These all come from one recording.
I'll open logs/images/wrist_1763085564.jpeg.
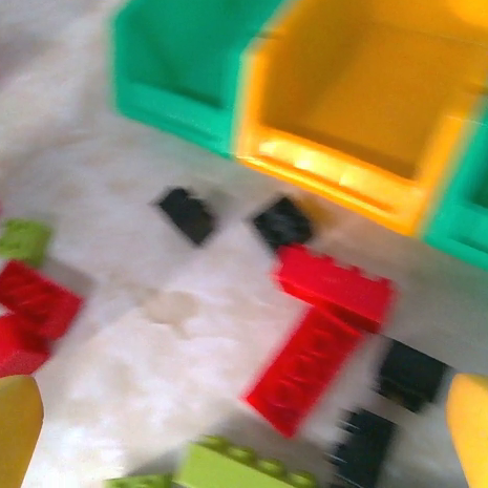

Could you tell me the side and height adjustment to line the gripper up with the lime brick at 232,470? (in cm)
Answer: left 0.5 / down 11.0
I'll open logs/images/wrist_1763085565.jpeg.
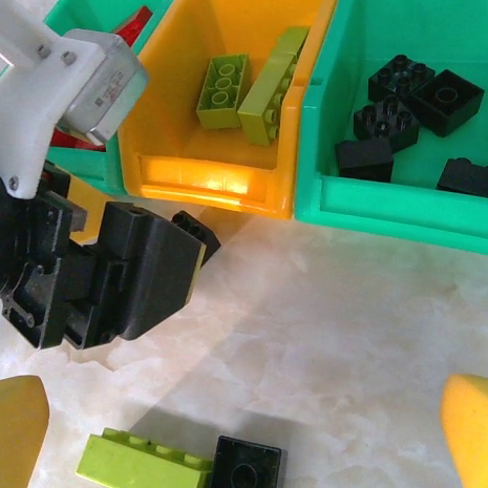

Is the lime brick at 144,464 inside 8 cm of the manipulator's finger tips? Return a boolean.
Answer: false
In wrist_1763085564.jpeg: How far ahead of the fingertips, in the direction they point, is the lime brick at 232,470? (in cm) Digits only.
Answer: 5.8
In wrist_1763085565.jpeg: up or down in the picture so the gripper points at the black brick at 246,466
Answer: down
